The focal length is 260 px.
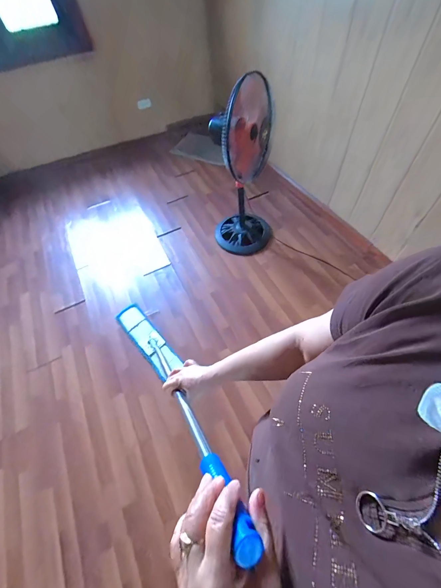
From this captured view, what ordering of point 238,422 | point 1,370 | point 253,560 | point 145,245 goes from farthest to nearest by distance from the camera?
point 145,245 → point 1,370 → point 238,422 → point 253,560

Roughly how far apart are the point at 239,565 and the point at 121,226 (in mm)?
2056

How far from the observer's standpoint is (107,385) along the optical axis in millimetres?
1361

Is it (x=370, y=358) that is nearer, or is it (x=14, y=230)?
(x=370, y=358)

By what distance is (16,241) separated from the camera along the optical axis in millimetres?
1998

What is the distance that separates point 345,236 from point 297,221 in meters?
0.339

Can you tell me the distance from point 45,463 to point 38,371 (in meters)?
0.462

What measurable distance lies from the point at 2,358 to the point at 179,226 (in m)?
1.355

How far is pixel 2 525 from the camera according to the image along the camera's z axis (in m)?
1.125

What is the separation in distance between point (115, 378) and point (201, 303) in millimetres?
598

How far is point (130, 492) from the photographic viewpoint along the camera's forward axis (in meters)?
1.133

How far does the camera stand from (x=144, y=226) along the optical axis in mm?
1976

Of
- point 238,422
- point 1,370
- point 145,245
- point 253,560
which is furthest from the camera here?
point 145,245

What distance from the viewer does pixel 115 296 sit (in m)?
1.646

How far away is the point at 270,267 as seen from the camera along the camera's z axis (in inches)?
67.59

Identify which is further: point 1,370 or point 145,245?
point 145,245

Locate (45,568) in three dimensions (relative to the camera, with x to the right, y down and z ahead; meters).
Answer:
(-0.675, 1.058, 1.017)

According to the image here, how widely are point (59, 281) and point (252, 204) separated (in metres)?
1.495

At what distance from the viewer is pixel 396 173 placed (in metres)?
1.265

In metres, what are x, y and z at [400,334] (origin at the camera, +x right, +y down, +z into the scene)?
(0.143, 0.032, 0.209)

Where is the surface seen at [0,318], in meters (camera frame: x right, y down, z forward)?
(-1.357, 0.148, 1.624)

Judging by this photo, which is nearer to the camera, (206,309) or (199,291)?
(206,309)

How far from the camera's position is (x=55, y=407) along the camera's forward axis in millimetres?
1341
